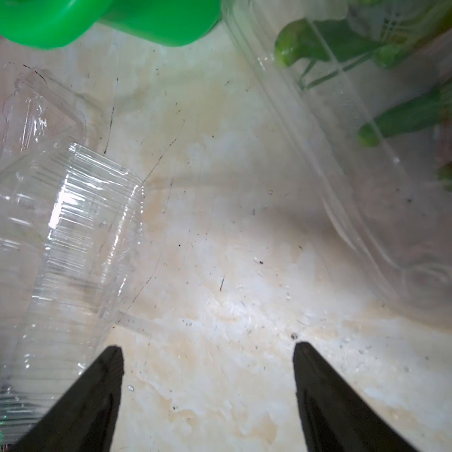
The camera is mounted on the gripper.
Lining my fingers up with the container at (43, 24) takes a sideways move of 5.9 centimeters left.
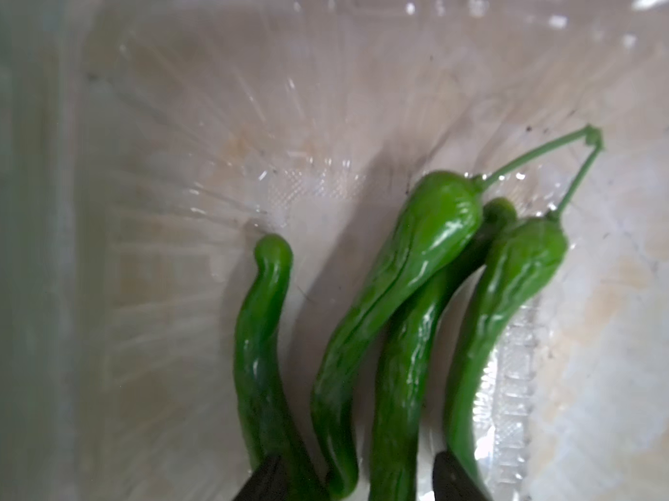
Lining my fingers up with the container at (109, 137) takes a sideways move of 7.9 centimeters left.
